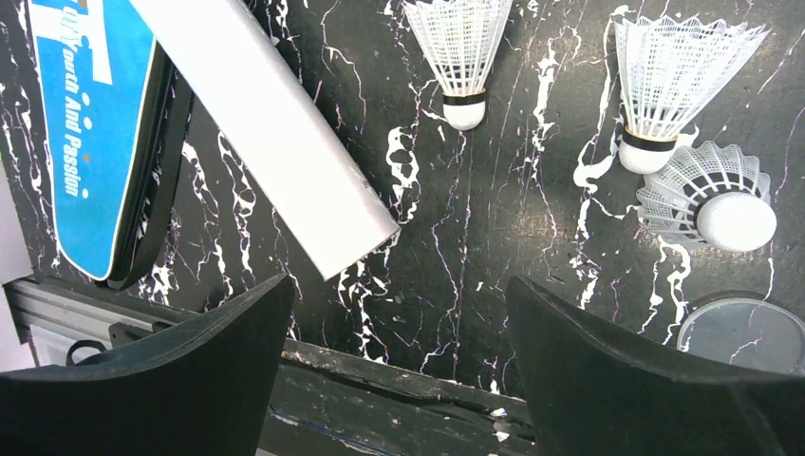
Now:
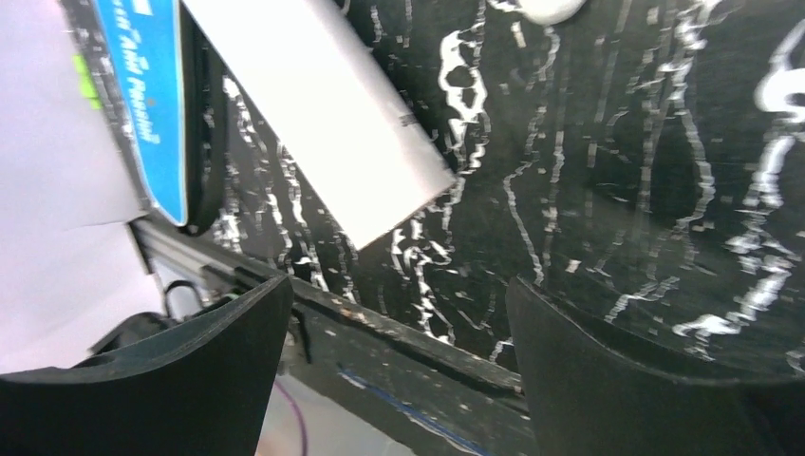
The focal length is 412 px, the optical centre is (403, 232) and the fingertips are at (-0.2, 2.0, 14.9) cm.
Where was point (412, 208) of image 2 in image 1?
[374, 244]
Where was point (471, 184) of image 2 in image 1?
[406, 231]
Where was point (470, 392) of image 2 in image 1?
[400, 406]
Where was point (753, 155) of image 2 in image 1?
[575, 210]
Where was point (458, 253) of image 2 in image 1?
[394, 284]
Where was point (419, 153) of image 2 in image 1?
[375, 206]
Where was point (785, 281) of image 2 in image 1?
[595, 283]
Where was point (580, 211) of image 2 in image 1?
[482, 247]
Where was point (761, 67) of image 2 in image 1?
[573, 163]
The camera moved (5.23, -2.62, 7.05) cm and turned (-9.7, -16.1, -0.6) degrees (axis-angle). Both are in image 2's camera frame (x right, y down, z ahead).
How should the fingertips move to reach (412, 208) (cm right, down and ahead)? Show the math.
Match in image 1: (374, 244)
Lens distortion: small
Corrected for the turn = (374, 244) rotated by (9.7, 16.1, 0.6) degrees = (492, 173)
Parallax in x = 492 - 412 = 80 px
Pixels from centre = 492 - 403 = 89 px
Depth = (focal length × move right - pixels from centre × move ahead) / parallax = (412 × 5.23 - 89 × 7.05) / 80 = (2154.76 - 627.45) / 80 = 1527.31 / 80 = 19.1 cm
Right of the camera = (x - centre x) × depth / focal length = (412 - 403) × 19.1 / 412 = 0.4 cm
Down from the camera = (y - centre y) × depth / focal length = (208 - 232) × 19.1 / 412 = -1.1 cm
Offset = (right, down, depth) - fingertips = (0.4, -1.1, 19.1) - (-0.2, 2.0, 14.9) = (0.6, -3.1, 4.2) cm
If I closed now, would that point be between the fingertips? no
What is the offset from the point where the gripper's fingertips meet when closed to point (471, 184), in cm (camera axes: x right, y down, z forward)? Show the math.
Match in image 1: (406, 231)
Lens distortion: small
Corrected for the turn = (406, 231) rotated by (9.7, 16.1, 0.6) degrees = (527, 159)
Parallax in x = 527 - 471 = 56 px
Pixels from centre = 527 - 403 = 124 px
Depth = (focal length × move right - pixels from centre × move ahead) / parallax = (412 × 5.23 - 124 × 7.05) / 56 = (2154.76 - 874.2) / 56 = 1280.56 / 56 = 22.9 cm
Right of the camera = (x - centre x) × depth / focal length = (471 - 403) × 22.9 / 412 = 3.8 cm
Down from the camera = (y - centre y) × depth / focal length = (184 - 232) × 22.9 / 412 = -2.7 cm
Offset = (right, down, depth) - fingertips = (3.8, -2.7, 22.9) - (-0.2, 2.0, 14.9) = (4.0, -4.7, 8.0) cm
If I closed now, would that point be between the fingertips? no
